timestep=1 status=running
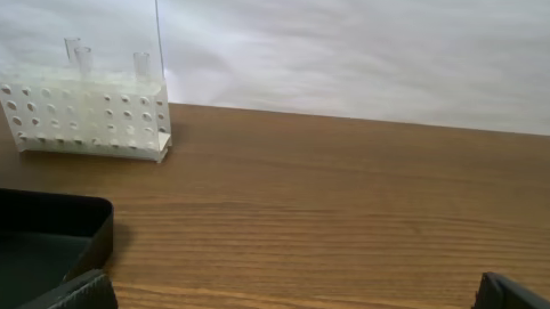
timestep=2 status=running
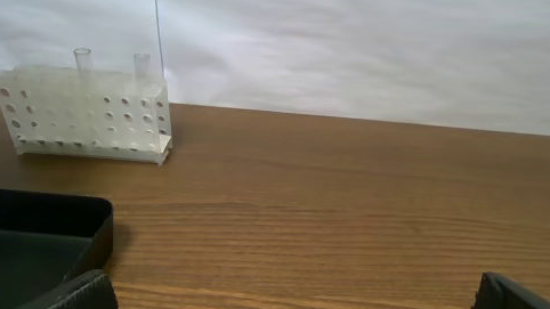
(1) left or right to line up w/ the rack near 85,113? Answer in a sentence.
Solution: Relative to my fingers, the rack near 85,113 is on my left.
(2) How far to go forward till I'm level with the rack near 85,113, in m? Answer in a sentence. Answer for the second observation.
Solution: Depth-wise, along the approach, the rack near 85,113 lies in front of the fingers by 0.318 meters.
